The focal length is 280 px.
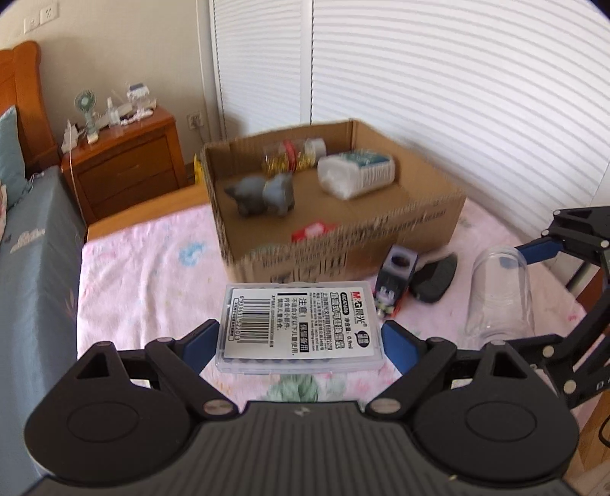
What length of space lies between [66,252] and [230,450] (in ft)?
2.775

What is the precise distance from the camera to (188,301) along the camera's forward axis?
0.884 feet

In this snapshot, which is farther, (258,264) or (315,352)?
(258,264)

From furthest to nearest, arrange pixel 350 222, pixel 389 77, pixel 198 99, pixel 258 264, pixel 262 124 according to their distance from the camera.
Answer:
pixel 198 99
pixel 262 124
pixel 389 77
pixel 350 222
pixel 258 264

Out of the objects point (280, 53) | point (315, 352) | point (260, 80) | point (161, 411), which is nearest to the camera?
point (161, 411)

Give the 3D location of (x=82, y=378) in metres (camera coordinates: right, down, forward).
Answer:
(-0.067, 0.037, 0.062)

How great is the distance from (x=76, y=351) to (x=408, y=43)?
3.007ft

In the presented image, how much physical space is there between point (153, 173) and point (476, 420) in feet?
3.898

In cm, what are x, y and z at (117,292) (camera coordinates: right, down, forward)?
(-21.0, 4.2, 27.4)

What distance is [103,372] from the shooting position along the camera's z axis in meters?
0.073

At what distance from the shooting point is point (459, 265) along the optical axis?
0.297 metres

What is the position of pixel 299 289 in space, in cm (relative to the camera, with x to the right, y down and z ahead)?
(-0.2, 1.9, 16.5)

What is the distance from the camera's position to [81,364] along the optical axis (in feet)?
0.220

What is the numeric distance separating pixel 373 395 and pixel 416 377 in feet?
0.519

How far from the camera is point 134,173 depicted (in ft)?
3.037

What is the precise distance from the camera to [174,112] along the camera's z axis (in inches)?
48.41

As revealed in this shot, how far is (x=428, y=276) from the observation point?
27.5cm

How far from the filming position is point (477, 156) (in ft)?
1.490

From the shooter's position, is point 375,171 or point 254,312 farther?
point 375,171

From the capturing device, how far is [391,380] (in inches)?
8.39

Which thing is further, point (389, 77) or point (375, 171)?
point (389, 77)

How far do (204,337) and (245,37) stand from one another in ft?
3.845

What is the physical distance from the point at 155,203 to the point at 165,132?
71.3 centimetres
